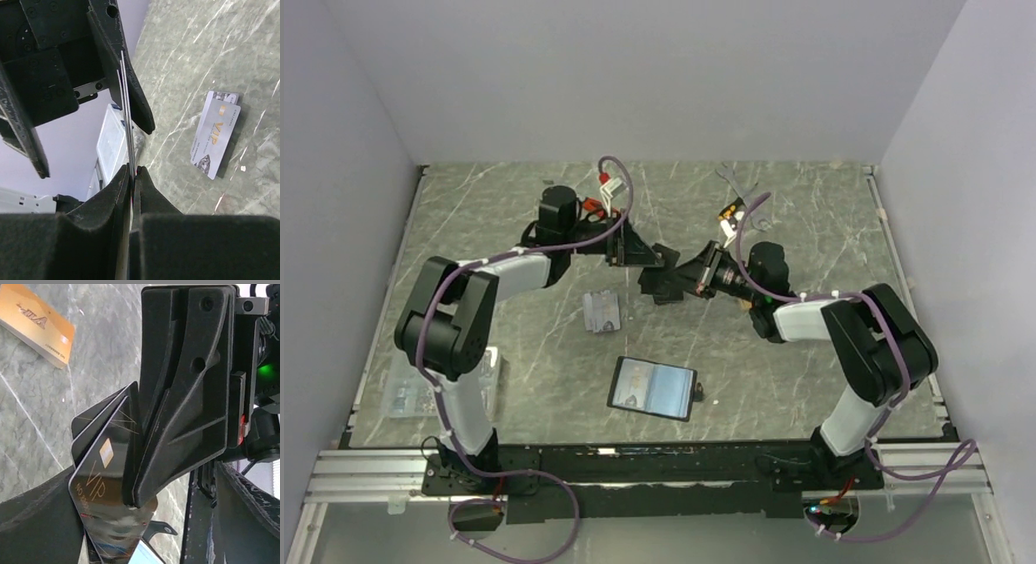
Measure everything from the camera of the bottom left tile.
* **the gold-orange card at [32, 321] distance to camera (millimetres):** 328
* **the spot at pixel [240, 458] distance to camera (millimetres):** 559
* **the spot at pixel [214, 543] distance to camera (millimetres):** 514
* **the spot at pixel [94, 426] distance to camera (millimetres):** 139
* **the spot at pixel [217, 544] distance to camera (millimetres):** 518
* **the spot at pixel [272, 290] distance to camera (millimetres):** 247
